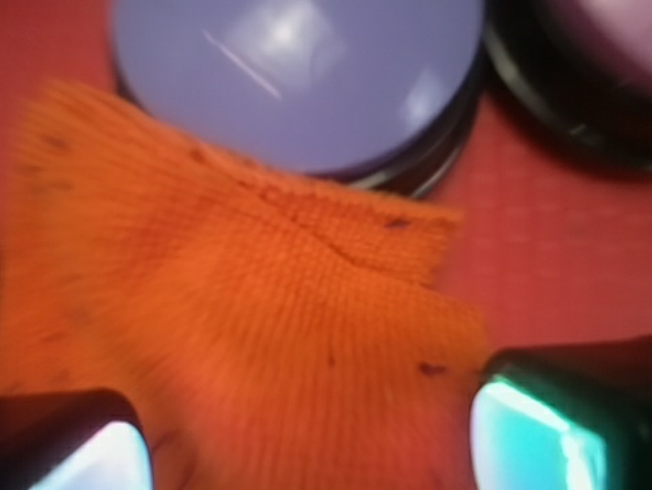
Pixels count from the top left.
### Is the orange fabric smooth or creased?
Creased, with an uneven edge

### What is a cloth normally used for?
Wiping or cleaning things

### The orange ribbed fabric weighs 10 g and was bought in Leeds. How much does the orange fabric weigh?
The orange fabric weighs 10 g.

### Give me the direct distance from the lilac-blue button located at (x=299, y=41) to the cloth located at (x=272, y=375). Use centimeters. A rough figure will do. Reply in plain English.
distance from the lilac-blue button located at (x=299, y=41) to the cloth located at (x=272, y=375) is roughly 6 centimeters

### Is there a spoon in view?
No, there is no spoon in view.

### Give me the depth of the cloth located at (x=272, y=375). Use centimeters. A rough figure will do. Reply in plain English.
In this image, the depth of the cloth located at (x=272, y=375) is roughly 7 centimeters.

